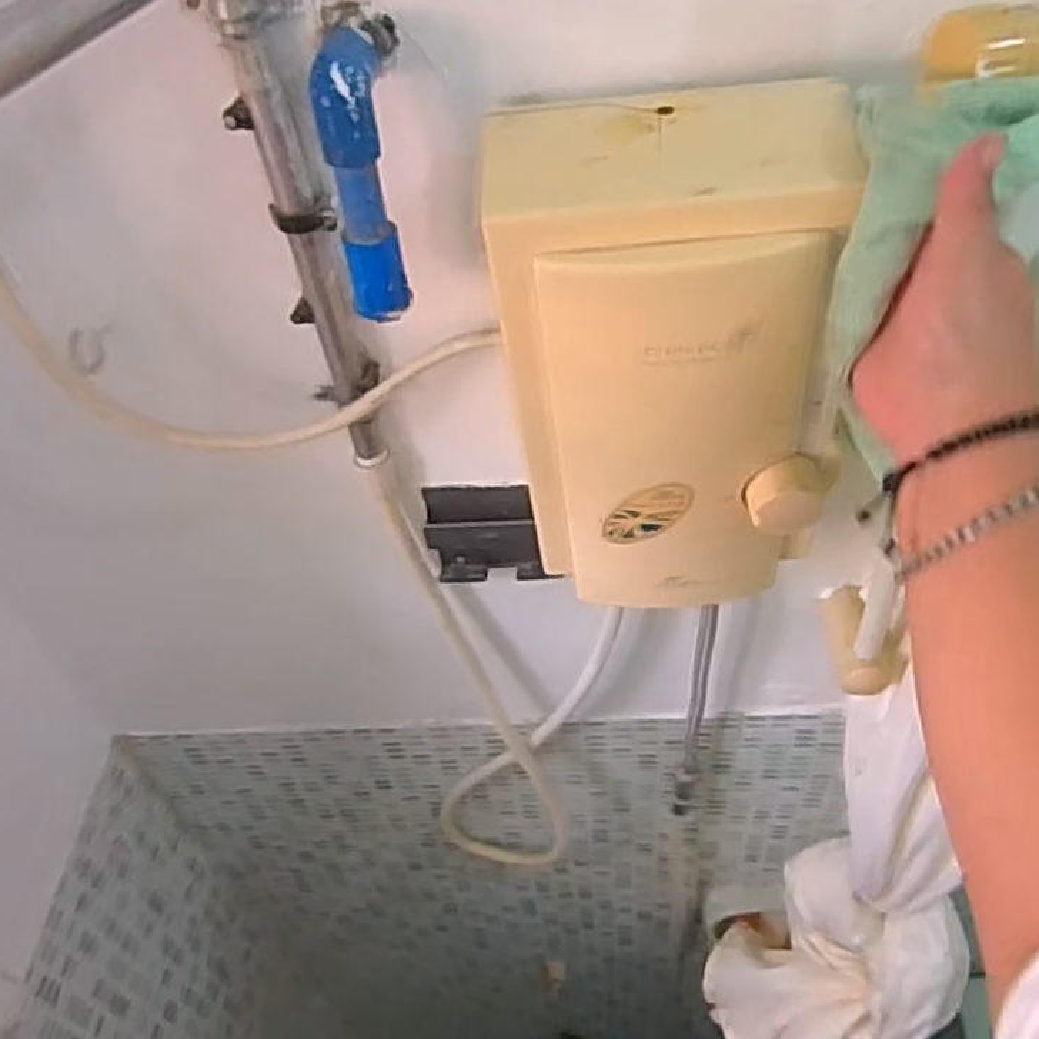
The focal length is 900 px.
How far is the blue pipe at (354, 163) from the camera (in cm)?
43.5
